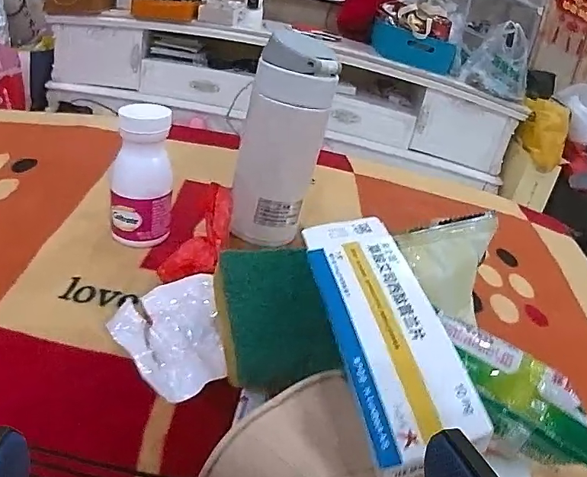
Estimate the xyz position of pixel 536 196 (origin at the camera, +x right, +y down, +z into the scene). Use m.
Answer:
(1.018, -0.205, 1.781)

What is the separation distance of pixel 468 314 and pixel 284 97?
7.65 inches

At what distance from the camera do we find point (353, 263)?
208 millimetres

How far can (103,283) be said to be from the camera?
312mm

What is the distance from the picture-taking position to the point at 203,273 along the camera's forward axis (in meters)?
0.27

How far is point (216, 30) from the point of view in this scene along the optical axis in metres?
1.61

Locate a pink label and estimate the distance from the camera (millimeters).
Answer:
(142, 218), 346 millimeters

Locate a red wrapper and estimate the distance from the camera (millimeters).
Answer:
[200,242], 297 millimeters

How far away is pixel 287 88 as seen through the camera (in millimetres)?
329

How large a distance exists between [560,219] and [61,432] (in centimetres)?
209.5

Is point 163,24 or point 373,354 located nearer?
point 373,354

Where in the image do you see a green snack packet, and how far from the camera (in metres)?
(532, 395), 0.178 metres

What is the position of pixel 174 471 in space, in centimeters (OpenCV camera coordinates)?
(-5.8, 11.6, 20.8)

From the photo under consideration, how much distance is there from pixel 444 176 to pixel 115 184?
1695mm

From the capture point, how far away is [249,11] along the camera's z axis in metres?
1.79

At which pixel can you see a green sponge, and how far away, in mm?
(273, 318), 215 mm

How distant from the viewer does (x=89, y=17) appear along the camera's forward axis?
155.4 centimetres

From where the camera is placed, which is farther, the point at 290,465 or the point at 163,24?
the point at 163,24

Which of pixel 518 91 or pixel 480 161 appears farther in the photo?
pixel 480 161

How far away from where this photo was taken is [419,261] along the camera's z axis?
0.26m

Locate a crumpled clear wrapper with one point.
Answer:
(174, 334)

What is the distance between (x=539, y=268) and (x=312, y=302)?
385mm

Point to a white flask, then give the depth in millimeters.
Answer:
[284, 143], 353 millimeters
